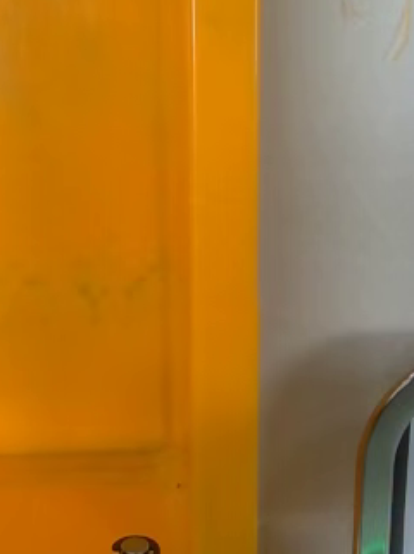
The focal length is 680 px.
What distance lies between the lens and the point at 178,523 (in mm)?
204

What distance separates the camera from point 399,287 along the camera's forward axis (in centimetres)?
23.9

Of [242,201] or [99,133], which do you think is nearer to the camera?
[242,201]

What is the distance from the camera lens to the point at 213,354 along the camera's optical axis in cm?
16.6

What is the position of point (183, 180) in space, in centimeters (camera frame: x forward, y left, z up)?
(16.8, 0.6, 2.4)

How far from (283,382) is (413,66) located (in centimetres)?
11.3

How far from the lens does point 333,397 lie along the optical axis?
0.25 metres

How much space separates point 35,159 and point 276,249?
85 mm

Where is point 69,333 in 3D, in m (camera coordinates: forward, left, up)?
(0.229, 0.047, -0.019)

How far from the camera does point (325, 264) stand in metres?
0.23

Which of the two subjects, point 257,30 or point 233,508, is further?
point 233,508

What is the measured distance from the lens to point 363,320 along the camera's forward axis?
9.46 inches

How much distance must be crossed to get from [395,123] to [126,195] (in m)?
0.09

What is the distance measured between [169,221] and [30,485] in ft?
0.33

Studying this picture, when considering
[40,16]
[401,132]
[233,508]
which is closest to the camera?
[233,508]

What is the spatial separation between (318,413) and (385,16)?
135mm

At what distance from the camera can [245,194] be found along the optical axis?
0.16 meters

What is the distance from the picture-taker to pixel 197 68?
0.15m

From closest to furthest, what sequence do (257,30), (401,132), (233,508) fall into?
(257,30) → (233,508) → (401,132)

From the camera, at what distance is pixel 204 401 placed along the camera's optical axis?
0.17m

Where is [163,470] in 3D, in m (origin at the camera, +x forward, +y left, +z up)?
(0.234, 0.015, -0.066)

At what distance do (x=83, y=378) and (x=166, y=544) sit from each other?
6.4 cm

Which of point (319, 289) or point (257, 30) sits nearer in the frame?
point (257, 30)
